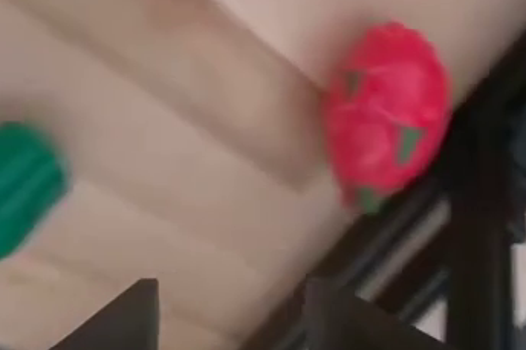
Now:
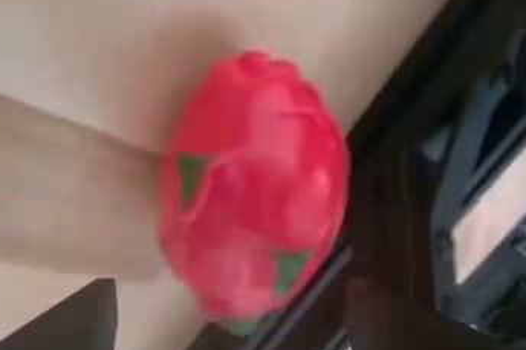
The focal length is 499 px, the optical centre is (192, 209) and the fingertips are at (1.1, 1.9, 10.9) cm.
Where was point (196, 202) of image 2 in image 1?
[353, 96]
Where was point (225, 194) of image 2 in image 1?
[372, 91]
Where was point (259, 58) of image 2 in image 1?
[397, 25]
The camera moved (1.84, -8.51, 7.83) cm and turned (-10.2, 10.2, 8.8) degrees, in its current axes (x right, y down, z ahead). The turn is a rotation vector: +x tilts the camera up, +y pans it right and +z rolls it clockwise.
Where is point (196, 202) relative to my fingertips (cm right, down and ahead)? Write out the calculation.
Same point in image 1: (353, 96)
Lens distortion: small
Without the rotation = (353, 96) rotated by (10.2, -10.2, -8.8) degrees = (240, -13)
Parallax in y = -13 - 202 = -215 px
Pixels from centre = -13 - 209 = -222 px
Depth = (focal length · move down - pixels from centre · move ahead) / parallax = (499 · (-8.51) - (-222) · 7.83) / (-215) = (-4246.49 - (-1738.26)) / (-215) = -2508.23 / (-215) = 11.7 cm
Right of the camera = (x - centre x) · depth / focal length = (196 - 192) · 11.7 / 499 = 0.1 cm
Down from the camera = (y - centre y) · depth / focal length = (202 - 209) · 11.7 / 499 = -0.2 cm
Offset = (right, down, depth) - fingertips = (0.1, -0.2, 11.7) - (1.1, 1.9, 10.9) = (-1.0, -2.1, 0.8) cm
Between the fingers? maybe
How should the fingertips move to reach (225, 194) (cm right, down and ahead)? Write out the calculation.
Same point in image 1: (372, 91)
Lens distortion: small
Without the rotation = (372, 91) rotated by (10.2, -10.2, -8.8) degrees = (258, -21)
Parallax in y = -21 - 194 = -215 px
Pixels from centre = -21 - 209 = -230 px
Depth = (focal length · move down - pixels from centre · move ahead) / parallax = (499 · (-8.51) - (-230) · 7.83) / (-215) = (-4246.49 - (-1800.9)) / (-215) = -2445.59 / (-215) = 11.4 cm
Right of the camera = (x - centre x) · depth / focal length = (225 - 192) · 11.4 / 499 = 0.8 cm
Down from the camera = (y - centre y) · depth / focal length = (194 - 209) · 11.4 / 499 = -0.3 cm
Offset = (right, down, depth) - fingertips = (0.8, -0.3, 11.4) - (1.1, 1.9, 10.9) = (-0.3, -2.2, 0.5) cm
Between the fingers? no
